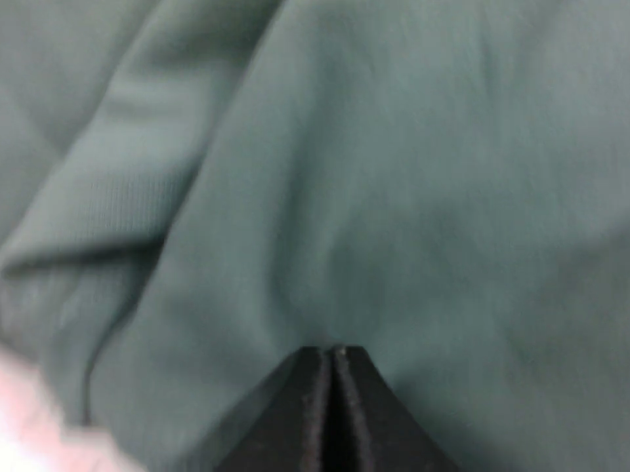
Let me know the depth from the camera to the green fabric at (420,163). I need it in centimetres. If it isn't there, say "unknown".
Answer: 11.4 cm
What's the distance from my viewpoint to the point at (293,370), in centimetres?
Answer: 10.4 cm
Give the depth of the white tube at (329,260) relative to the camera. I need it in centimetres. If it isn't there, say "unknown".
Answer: unknown
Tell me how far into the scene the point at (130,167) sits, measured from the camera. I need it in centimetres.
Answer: 11.0 cm
